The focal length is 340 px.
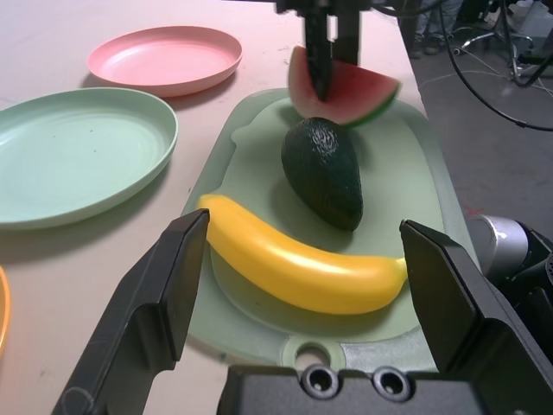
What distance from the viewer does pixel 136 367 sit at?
0.251ft

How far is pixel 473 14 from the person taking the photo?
8.221 feet

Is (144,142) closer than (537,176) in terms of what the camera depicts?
Yes

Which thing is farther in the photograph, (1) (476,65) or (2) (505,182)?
(1) (476,65)

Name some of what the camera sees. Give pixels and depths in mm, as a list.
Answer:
- watermelon wedge (344, 84): 313 mm

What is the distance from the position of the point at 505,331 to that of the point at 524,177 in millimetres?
1768

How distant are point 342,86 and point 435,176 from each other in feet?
0.39

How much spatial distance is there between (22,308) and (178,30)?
1.457 ft

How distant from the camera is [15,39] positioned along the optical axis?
531 mm

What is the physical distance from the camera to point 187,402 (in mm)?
176

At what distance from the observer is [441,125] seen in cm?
180.2

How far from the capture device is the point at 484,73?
7.125ft

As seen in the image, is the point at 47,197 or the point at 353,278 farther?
the point at 47,197

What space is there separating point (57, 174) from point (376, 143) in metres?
0.30

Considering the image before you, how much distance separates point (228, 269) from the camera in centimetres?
23.3

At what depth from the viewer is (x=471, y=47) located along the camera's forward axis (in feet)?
8.03

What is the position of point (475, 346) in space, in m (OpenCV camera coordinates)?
(0.049, 0.033, 0.081)

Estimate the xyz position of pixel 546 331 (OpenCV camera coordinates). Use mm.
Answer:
(270, 121, 334)
